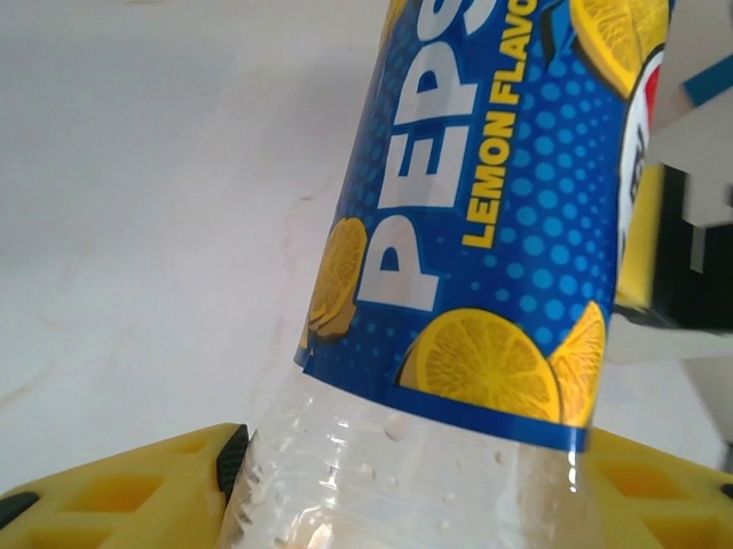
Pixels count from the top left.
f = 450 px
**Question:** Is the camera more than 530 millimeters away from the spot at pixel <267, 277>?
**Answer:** Nope

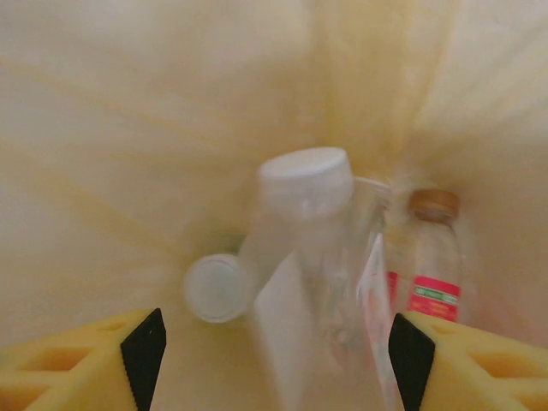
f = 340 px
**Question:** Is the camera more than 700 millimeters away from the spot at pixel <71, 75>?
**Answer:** Nope

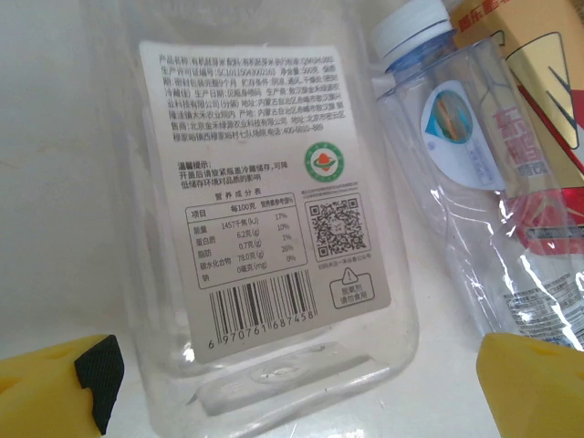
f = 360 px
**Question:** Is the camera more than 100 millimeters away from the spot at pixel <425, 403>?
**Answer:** Yep

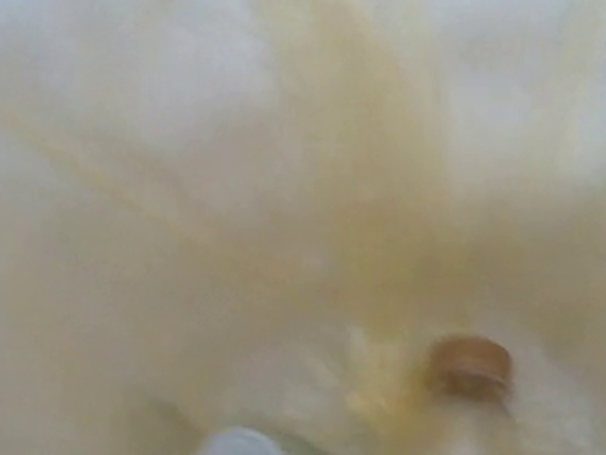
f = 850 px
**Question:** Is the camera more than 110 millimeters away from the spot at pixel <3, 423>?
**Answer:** Yep

